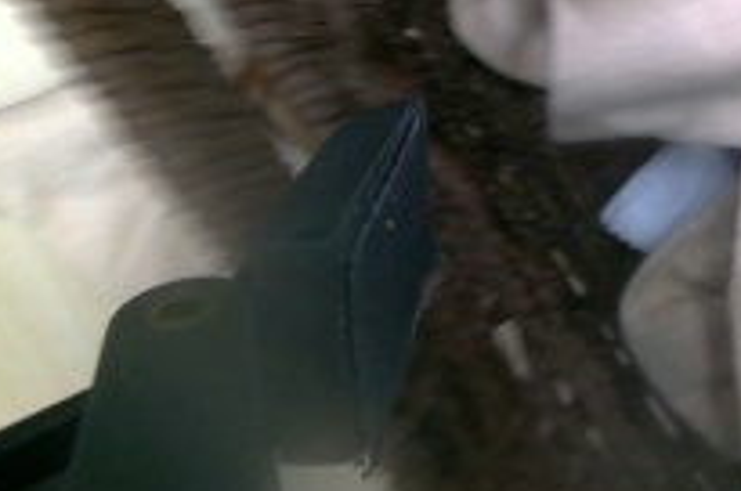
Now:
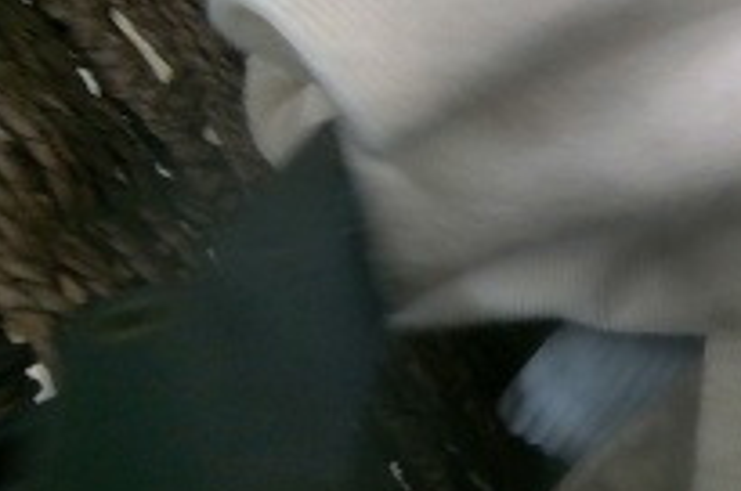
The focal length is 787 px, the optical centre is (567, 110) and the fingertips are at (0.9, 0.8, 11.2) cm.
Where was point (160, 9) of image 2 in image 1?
out of view
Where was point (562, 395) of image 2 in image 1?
[646, 206]
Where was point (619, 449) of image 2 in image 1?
[684, 239]
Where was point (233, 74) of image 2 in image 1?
out of view
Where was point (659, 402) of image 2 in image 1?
[711, 207]
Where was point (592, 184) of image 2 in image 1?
[683, 42]
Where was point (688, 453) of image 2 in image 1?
[730, 237]
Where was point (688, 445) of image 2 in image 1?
[731, 227]
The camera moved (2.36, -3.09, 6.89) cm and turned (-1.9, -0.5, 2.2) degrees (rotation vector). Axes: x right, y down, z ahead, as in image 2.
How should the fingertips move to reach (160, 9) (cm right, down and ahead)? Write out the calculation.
Match in image 1: out of view, so can't triangulate
Depth ~ 13.6 cm
Right of the camera = (x - centre x) * depth / focal length = (160 - 567) * 13.6 / 787 = -7.0 cm
Down from the camera = (y - centre y) * depth / focal length = (9 - 110) * 13.6 / 787 = -1.7 cm
From the fingertips = (right, down, depth) - fingertips = (-7.0, -1.7, 13.6) - (0.9, 0.8, 11.2) = (-7.9, -2.5, 2.4) cm
Would the fingertips close on that exact spot? no
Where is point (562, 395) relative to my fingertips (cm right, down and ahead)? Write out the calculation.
Match in image 1: (646, 206)
Lens distortion: small
Without the rotation = (646, 206) rotated by (1.9, 0.5, -2.2) degrees = (656, 176)
Shift in y = 176 - 395 = -219 px
Pixels from centre = 176 - 110 = 66 px
Depth = (focal length * move down - pixels from centre * move ahead) / shift = (787 * (-3.09) - 66 * 6.89) / (-219) = (-2431.83 - 454.74) / (-219) = -2886.57 / (-219) = 13.2 cm
Right of the camera = (x - centre x) * depth / focal length = (562 - 567) * 13.2 / 787 = -0.1 cm
Down from the camera = (y - centre y) * depth / focal length = (395 - 110) * 13.2 / 787 = 4.8 cm
From the fingertips = (right, down, depth) - fingertips = (-0.1, 4.8, 13.2) - (0.9, 0.8, 11.2) = (-1.0, 4.0, 2.0) cm
Would the fingertips close on that exact spot? no
